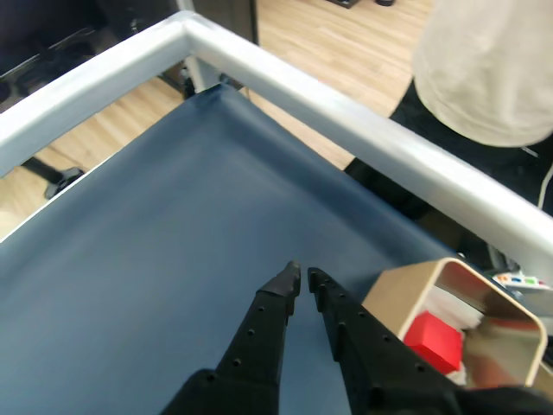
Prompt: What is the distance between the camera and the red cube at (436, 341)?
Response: approx. 15.7 cm

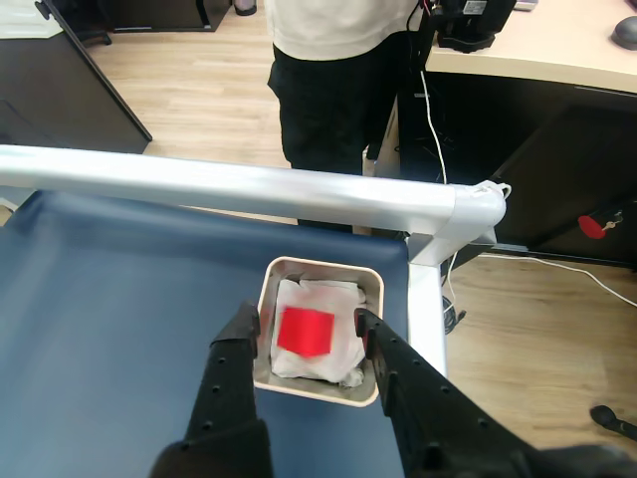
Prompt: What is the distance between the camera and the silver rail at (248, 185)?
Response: approx. 17.1 cm

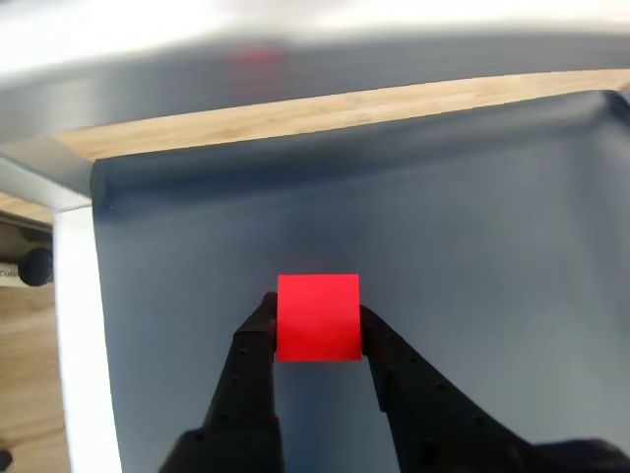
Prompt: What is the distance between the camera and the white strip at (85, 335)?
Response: approx. 13.5 cm

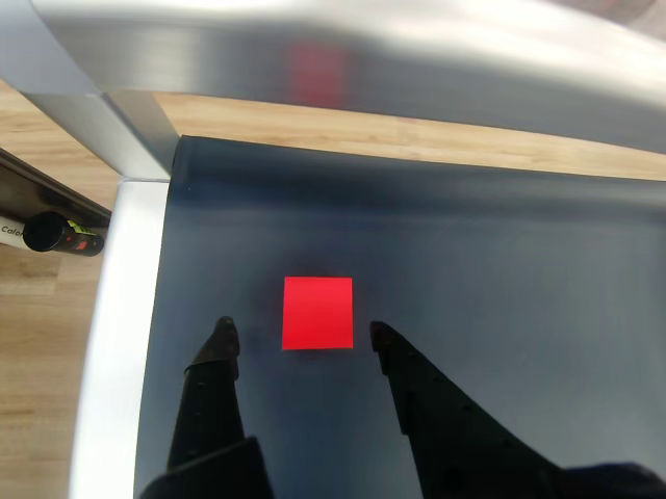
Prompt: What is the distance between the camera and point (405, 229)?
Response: approx. 15.9 cm

